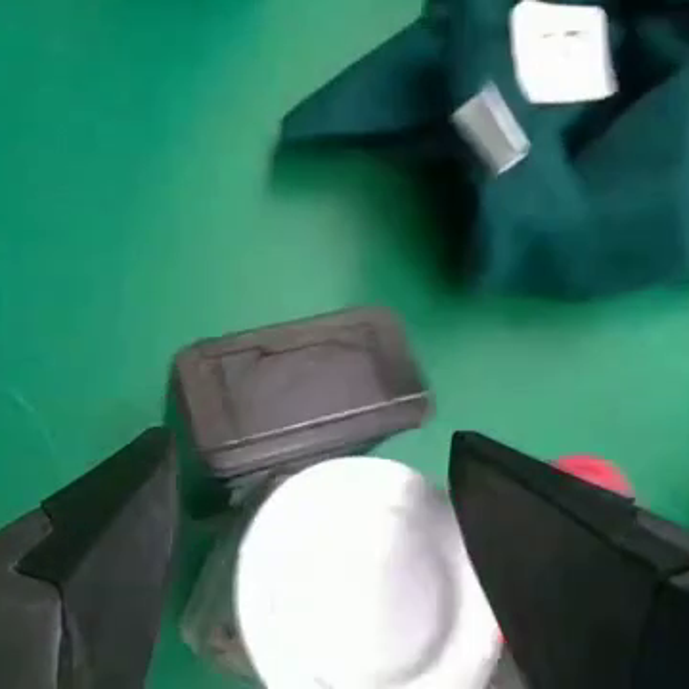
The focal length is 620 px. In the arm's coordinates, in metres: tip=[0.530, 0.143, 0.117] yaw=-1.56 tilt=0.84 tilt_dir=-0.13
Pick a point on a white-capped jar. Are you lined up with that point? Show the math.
White-capped jar: pixel (358, 573)
Going straight down, the gripper lands at: (323, 453)
Gap right in the picture: about 0.006 m
Gap up in the picture: about -0.020 m
Picture right, in the arm's axes = (cos(yaw), sin(yaw)) = (cos(-1.56), sin(-1.56)) = (0.011, -1.000)
Picture up, in the arm's axes = (-sin(yaw), cos(yaw)) = (1.000, 0.011)
Move = gap right * picture right + gap up * picture up = 0.006 * (0.011, -1.000) + (-0.020) * (1.000, 0.011) = (-0.020, -0.006) m
New position = tip + move = (0.530, 0.143) + (-0.020, -0.006) = (0.510, 0.137) m
Distance to move = sqrt((-0.020)^2 + (-0.006)^2) = 0.021 m
Lined up (within 0.02 m)? 0.021 >= 0.02, so no
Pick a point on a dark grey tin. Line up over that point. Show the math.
Dark grey tin: pixel (299, 391)
Going straight down, the gripper lands at: (323, 453)
Gap right in the picture: about 0.001 m
Gap up in the picture: about 0.022 m
Picture right, in the arm's axes = (cos(yaw), sin(yaw)) = (cos(-1.56), sin(-1.56)) = (0.011, -1.000)
Picture up, in the arm's axes = (-sin(yaw), cos(yaw)) = (1.000, 0.011)
Move = gap right * picture right + gap up * picture up = 0.001 * (0.011, -1.000) + 0.022 * (1.000, 0.011) = (0.022, -0.001) m
New position = tip + move = (0.530, 0.143) + (0.022, -0.001) = (0.552, 0.142) m
Distance to move = sqrt(0.022^2 + (-0.001)^2) = 0.022 m
Lined up already (within 0.02 m)? 0.022 >= 0.02, so no
